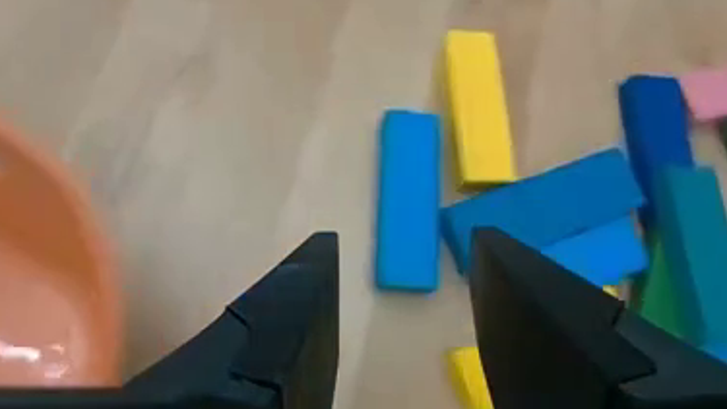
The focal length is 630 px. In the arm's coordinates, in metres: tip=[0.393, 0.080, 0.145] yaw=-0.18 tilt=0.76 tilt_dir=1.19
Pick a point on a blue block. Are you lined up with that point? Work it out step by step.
Blue block: at (406, 262)
Where the gripper would land if lowered straight down: (303, 350)
Offset right in the image: about 0.039 m
Offset up in the image: about 0.032 m
Image right, in the arm's axes = (cos(yaw), sin(yaw)) = (cos(-0.18), sin(-0.18)) = (0.984, -0.179)
Image up, in the arm's axes = (-sin(yaw), cos(yaw)) = (0.179, 0.984)
Move = offset right * image right + offset up * image up = 0.039 * (0.984, -0.179) + 0.032 * (0.179, 0.984) = (0.044, 0.025) m
Goal = tip + move = (0.393, 0.080) + (0.044, 0.025) = (0.437, 0.105) m
Distance to move = sqrt(0.044^2 + 0.025^2) = 0.051 m
Lined up (within 0.02 m)? 0.051 >= 0.02, so no
